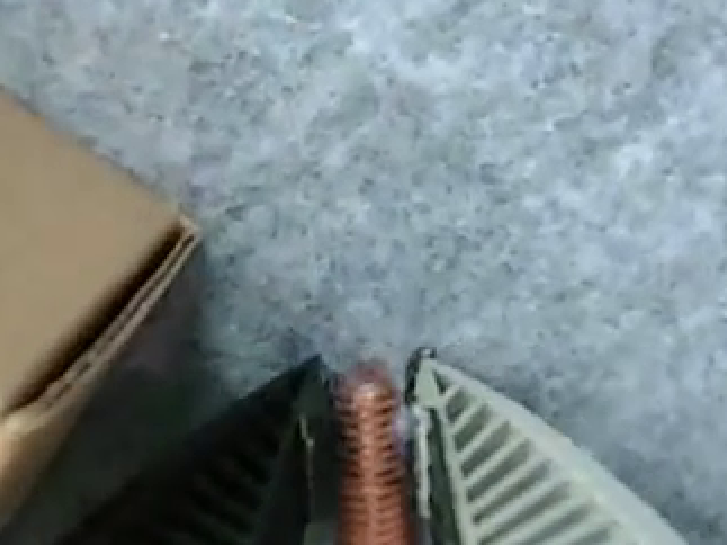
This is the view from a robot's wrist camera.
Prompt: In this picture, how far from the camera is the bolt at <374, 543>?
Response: 4.6 inches.

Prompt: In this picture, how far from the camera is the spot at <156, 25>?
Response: 4.3 inches.

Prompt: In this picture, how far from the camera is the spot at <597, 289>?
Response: 4.5 inches.

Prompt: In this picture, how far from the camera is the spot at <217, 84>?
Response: 4.3 inches.

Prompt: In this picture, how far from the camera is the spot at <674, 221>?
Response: 4.3 inches.

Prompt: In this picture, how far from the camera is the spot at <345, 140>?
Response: 4.4 inches.

